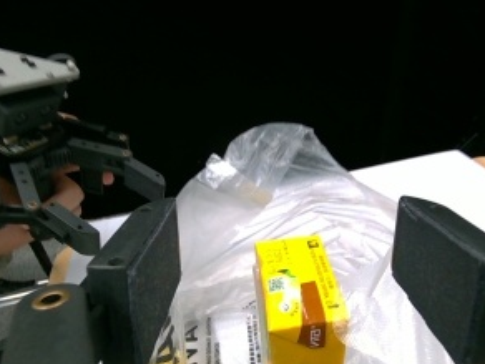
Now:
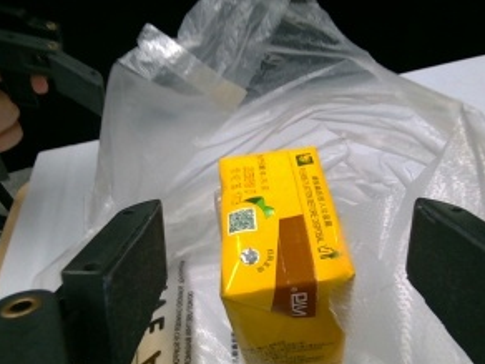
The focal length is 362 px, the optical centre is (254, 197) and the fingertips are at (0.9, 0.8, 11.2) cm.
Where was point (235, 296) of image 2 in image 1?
[276, 331]
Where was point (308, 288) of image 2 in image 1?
[321, 326]
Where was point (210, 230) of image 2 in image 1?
[231, 292]
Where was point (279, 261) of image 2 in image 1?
[302, 309]
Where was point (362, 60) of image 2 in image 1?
[348, 178]
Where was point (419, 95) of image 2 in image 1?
[384, 202]
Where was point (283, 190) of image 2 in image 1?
[301, 264]
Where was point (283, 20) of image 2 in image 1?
[298, 152]
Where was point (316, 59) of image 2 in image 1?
[318, 174]
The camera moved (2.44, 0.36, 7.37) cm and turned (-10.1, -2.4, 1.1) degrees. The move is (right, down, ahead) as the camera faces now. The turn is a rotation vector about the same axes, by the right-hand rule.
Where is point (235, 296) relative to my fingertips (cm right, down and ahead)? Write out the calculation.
Match in image 1: (276, 331)
Lens distortion: small
Corrected for the turn = (276, 331) rotated by (10.1, 2.4, -1.1) degrees = (292, 262)
Disparity in x = 292 - 235 = 57 px
Pixels from centre = 292 - 254 = 38 px
Depth = (focal length * move right - pixels from centre * move ahead) / disparity = (362 * 2.44 - 38 * 7.37) / 57 = (883.28 - 280.06) / 57 = 603.22 / 57 = 10.6 cm
Right of the camera = (x - centre x) * depth / focal length = (235 - 254) * 10.6 / 362 = -0.6 cm
Down from the camera = (y - centre y) * depth / focal length = (296 - 197) * 10.6 / 362 = 2.9 cm
From the fingertips = (right, down, depth) - fingertips = (-0.6, 2.9, 10.6) - (0.9, 0.8, 11.2) = (-1.5, 2.1, -0.6) cm
Between the fingers? no
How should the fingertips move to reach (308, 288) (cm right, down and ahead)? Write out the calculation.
Match in image 1: (321, 326)
Lens distortion: small
Corrected for the turn = (321, 326) rotated by (10.1, 2.4, -1.1) degrees = (335, 257)
Disparity in y = 257 - 288 = -31 px
Pixels from centre = 257 - 197 = 60 px
Depth = (focal length * move down - pixels from centre * move ahead) / disparity = (362 * 0.36 - 60 * 7.37) / (-31) = (130.32 - 442.2) / (-31) = -311.88 / (-31) = 10.1 cm
Right of the camera = (x - centre x) * depth / focal length = (308 - 254) * 10.1 / 362 = 1.5 cm
Down from the camera = (y - centre y) * depth / focal length = (288 - 197) * 10.1 / 362 = 2.5 cm
From the fingertips = (right, down, depth) - fingertips = (1.5, 2.5, 10.1) - (0.9, 0.8, 11.2) = (0.6, 1.7, -1.1) cm
Between the fingers? maybe
